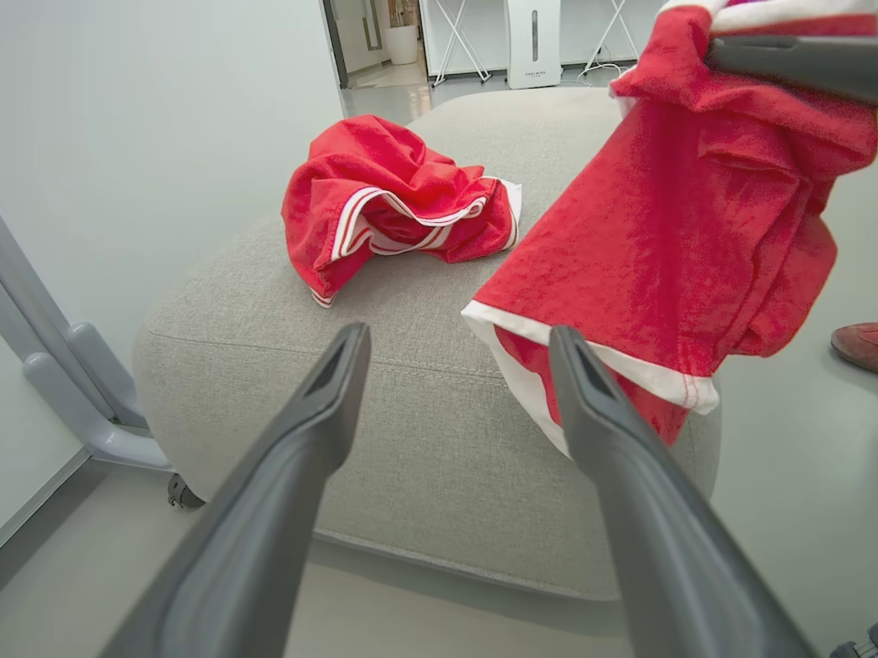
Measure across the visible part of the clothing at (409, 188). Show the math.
Real span ≈ 18.9 cm
Opposite edges: (285, 228), (481, 166)
Apparent span = √((481 - 285)² + (228 - 166)²) = 206 px
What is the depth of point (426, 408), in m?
0.328
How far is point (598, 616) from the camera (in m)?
0.464
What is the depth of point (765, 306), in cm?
18.0
